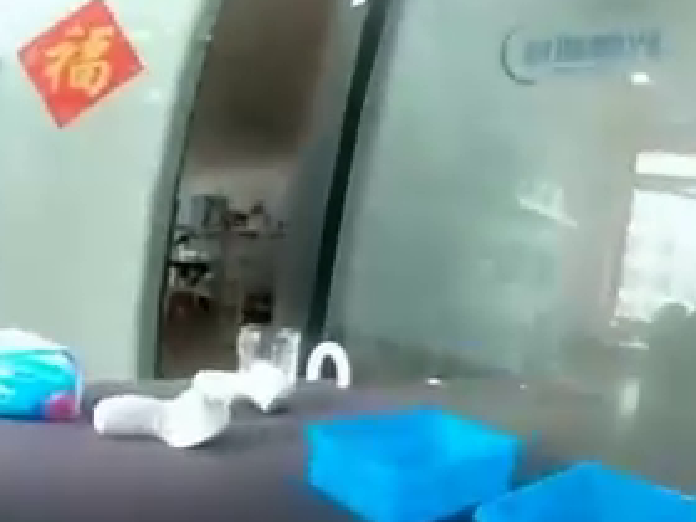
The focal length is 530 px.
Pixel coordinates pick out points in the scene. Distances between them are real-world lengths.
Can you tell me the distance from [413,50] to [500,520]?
0.798 metres

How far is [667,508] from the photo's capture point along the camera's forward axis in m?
0.308

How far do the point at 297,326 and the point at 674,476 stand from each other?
0.654 m

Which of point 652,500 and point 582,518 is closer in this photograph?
point 652,500

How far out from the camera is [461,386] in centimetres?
71.0

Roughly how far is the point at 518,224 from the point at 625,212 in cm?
15.0

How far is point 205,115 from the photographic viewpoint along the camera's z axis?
1.665 meters

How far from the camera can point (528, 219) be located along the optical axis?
660mm

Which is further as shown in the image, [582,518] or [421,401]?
[421,401]

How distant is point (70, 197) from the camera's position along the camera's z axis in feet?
4.934

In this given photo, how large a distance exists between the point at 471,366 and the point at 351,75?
55.5cm

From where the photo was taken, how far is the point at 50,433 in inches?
16.36

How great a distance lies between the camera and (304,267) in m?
0.931

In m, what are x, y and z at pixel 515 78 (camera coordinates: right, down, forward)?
(0.229, -0.270, 0.703)

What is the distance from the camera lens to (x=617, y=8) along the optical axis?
0.587 meters

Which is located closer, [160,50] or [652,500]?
[652,500]

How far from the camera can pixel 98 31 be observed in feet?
4.857

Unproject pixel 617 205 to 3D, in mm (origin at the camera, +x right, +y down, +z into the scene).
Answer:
(314, -75, 566)

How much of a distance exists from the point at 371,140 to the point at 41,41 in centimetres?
125.2

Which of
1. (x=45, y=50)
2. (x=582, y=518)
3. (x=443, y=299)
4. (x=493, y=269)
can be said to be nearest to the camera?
(x=582, y=518)

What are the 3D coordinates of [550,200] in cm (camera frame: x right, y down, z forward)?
(25.5, -8.3, 63.8)

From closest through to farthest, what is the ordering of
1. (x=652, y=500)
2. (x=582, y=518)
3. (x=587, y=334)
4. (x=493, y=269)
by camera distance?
(x=652, y=500), (x=582, y=518), (x=587, y=334), (x=493, y=269)

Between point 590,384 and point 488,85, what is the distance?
452 millimetres
